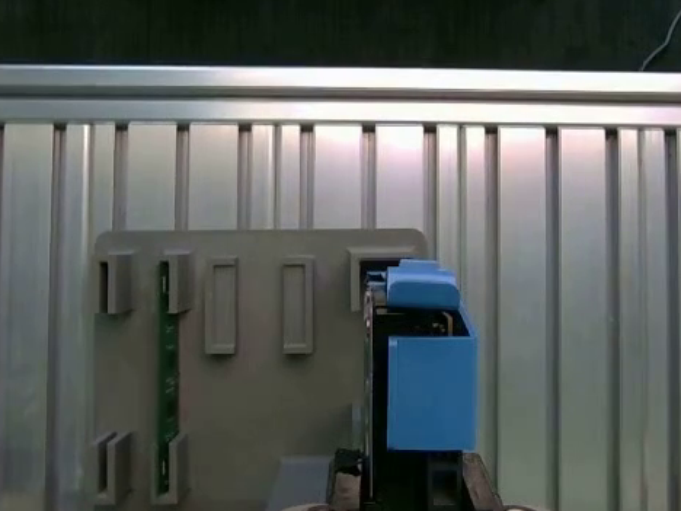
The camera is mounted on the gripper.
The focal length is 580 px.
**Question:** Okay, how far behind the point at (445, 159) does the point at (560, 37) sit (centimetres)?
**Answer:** approximately 81 centimetres

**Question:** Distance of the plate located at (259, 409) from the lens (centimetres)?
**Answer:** approximately 36 centimetres

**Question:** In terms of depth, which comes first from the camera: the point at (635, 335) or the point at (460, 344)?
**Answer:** the point at (460, 344)

